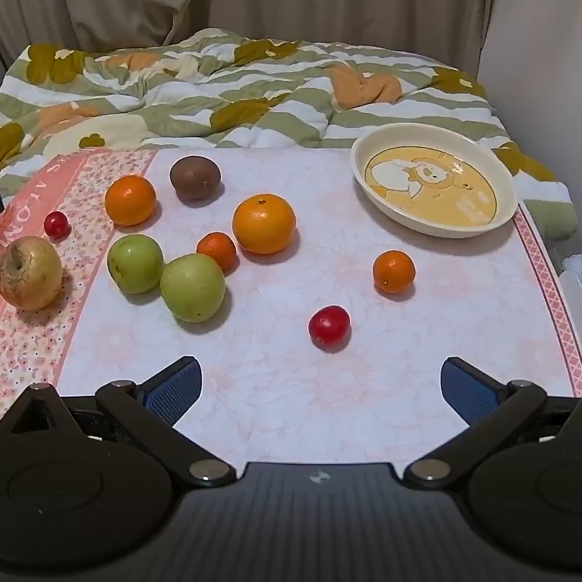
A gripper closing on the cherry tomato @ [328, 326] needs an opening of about 3.3 cm.
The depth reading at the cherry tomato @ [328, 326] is 28.7 cm.
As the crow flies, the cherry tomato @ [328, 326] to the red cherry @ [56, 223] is 31.9 cm.
